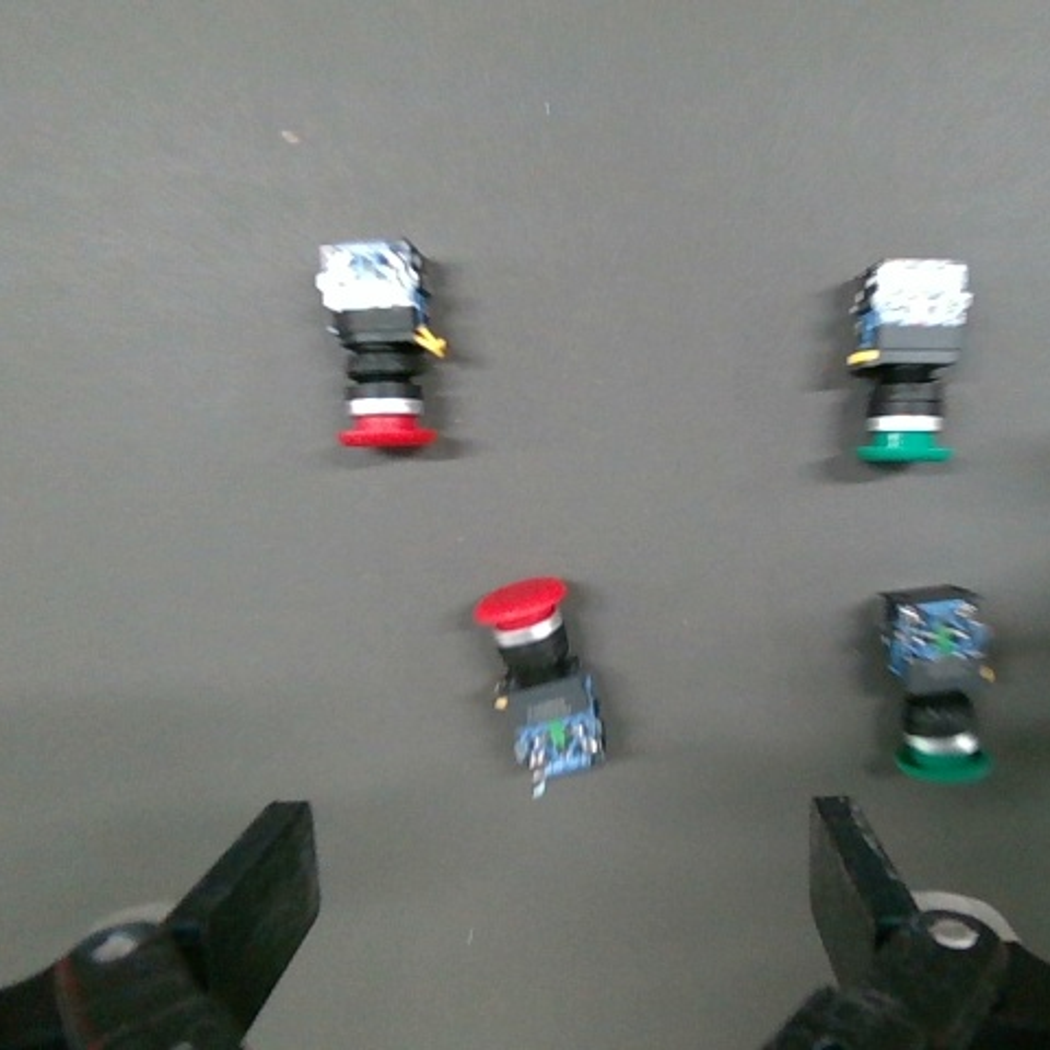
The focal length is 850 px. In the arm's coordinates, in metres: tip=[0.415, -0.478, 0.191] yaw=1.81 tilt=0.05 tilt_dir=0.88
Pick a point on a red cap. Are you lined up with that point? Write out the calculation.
Red cap: at (528, 602)
Where the gripper would land: (582, 619)
Gap right in the image ≈ -0.020 m
Gap up in the image ≈ 0.014 m
Image right, in the arm's axes = (cos(yaw), sin(yaw)) = (cos(1.81), sin(1.81)) = (-0.237, 0.972)
Image up, in the arm's axes = (-sin(yaw), cos(yaw)) = (-0.972, -0.237)
Move = gap right · image right + gap up · image up = -0.020 · (-0.237, 0.972) + 0.014 · (-0.972, -0.237) = (-0.009, -0.023) m
New position = tip + move = (0.415, -0.478) + (-0.009, -0.023) = (0.406, -0.501) m
Distance to move = √((-0.009)² + (-0.023)²) = 0.025 m
Lined up (within 0.02 m)? 0.025 ≥ 0.02, so no
